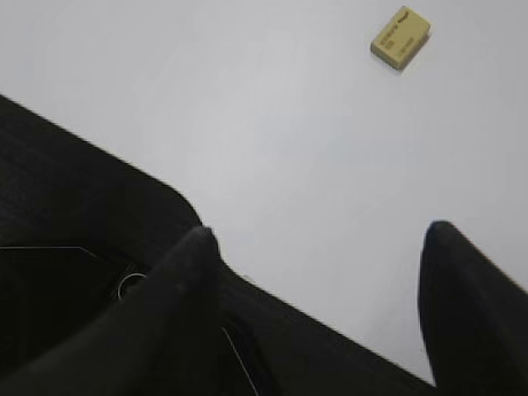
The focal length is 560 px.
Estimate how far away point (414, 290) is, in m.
0.302
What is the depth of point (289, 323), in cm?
97.0
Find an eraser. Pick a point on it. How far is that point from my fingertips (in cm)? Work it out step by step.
Where the fingertips would meet: pixel (323, 268), depth ~ 12.1 cm
Eraser: pixel (404, 33), depth ~ 33.0 cm
Ahead = object depth - fingertip depth = 33.0 - 12.1 = 20.9 cm
Right of the fingertips ~ 4.5 cm
Down from the fingertips ~ -9.4 cm
Straight-line distance = sqrt(ahead**2 + right**2 + down**2) = sqrt(20.9**2 + 4.5**2 + (-9.4)**2) = 23.4 cm
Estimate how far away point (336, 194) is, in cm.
31.5
